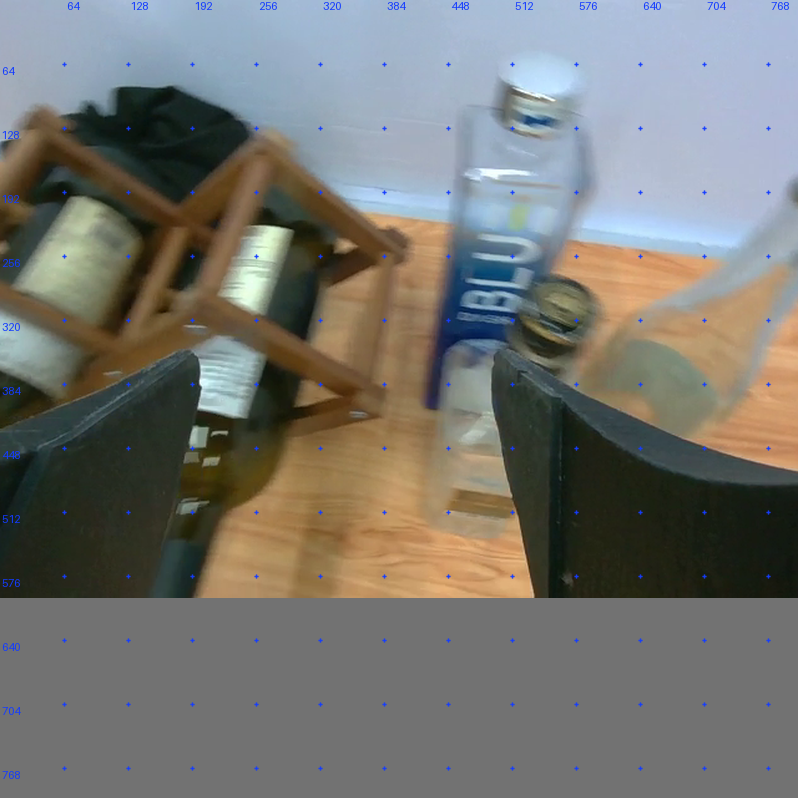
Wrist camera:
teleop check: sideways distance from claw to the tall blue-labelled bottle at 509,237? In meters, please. I'd say 0.078 m to the right.
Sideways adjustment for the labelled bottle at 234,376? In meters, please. About 0.063 m to the left.
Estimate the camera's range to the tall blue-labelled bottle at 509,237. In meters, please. Roughly 0.271 m.
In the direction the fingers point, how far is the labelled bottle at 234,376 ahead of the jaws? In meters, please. 0.067 m or so.
